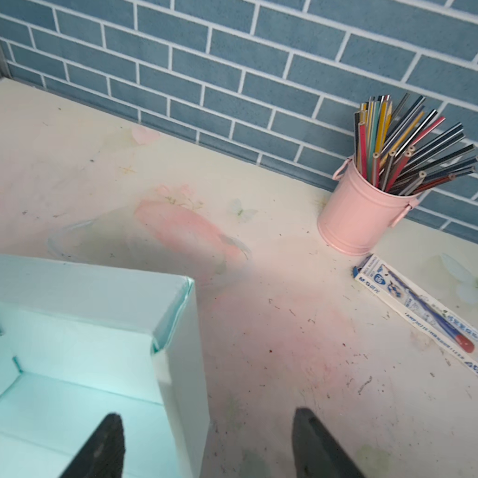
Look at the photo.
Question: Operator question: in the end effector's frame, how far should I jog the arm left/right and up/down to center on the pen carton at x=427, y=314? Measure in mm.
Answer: right 295 and down 170

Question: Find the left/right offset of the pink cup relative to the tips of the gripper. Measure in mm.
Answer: right 211

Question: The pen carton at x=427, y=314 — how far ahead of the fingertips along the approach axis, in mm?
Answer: 266

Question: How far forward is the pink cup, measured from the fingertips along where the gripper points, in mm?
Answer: 325

